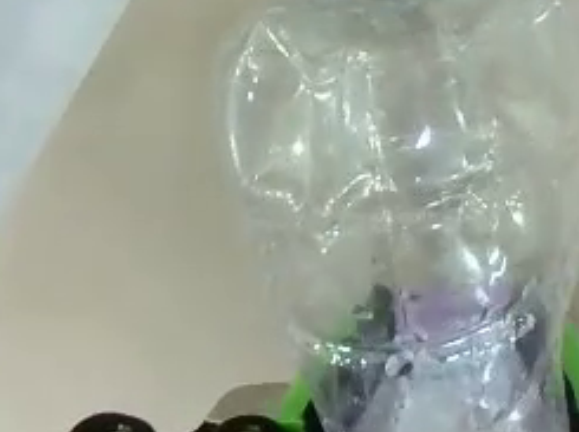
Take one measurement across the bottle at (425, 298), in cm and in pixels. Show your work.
True size ≈ 4.4 cm
Endpoints: (279, 302), (567, 295)
Size in the image = √((567 − 279)² + (302 − 295)²) = 288 px
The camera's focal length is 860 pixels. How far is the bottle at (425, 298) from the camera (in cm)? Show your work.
Depth = focal length × true size ÷ size in the image = 860 × 4.4 ÷ 288 = 13.1 cm
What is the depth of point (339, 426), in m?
0.119
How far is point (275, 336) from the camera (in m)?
0.163
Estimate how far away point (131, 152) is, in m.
0.150
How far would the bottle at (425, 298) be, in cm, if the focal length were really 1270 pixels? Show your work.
Depth = focal length × true size ÷ size in the image = 1270 × 4.4 ÷ 288 = 19.4 cm
